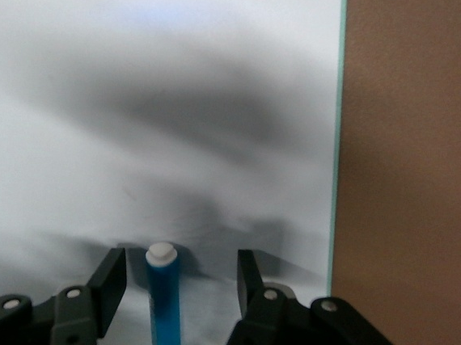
How far does the blue marker sit to either side of the jaws?

Estimate: 1.0 cm left.

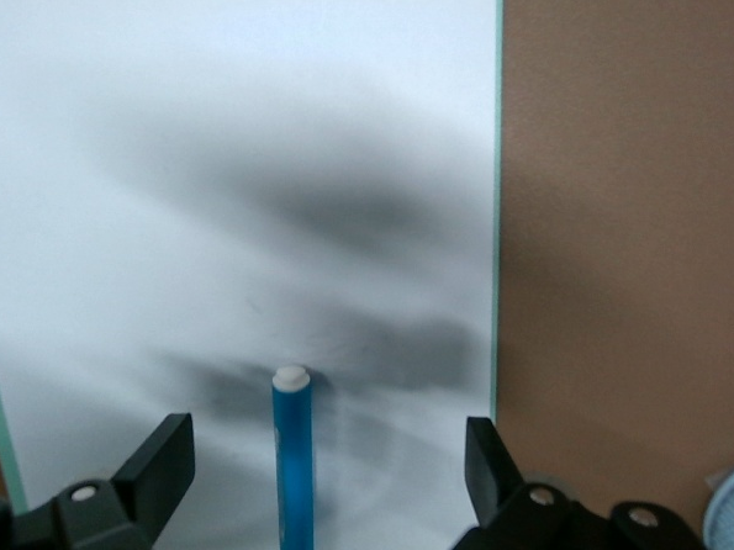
How far does the blue marker sit to either side of the jaws?

Estimate: 1.9 cm left.

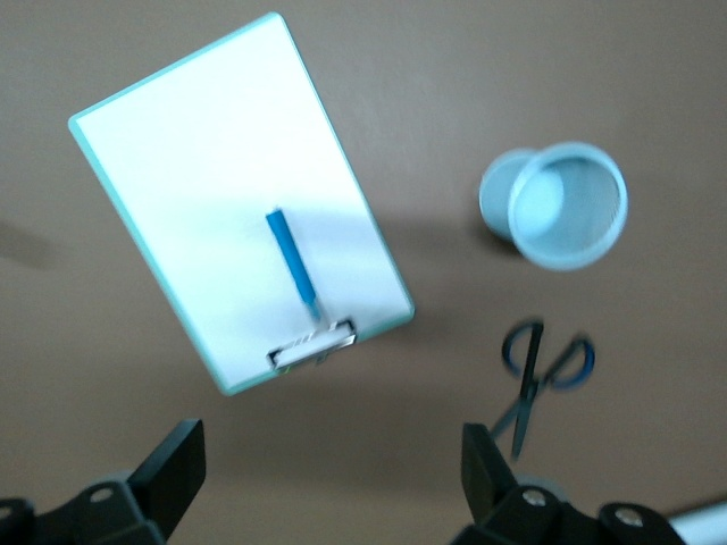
How far does the clipboard at (x=239, y=216) sit to either side of the jaws?

Estimate: 11.0 cm left.

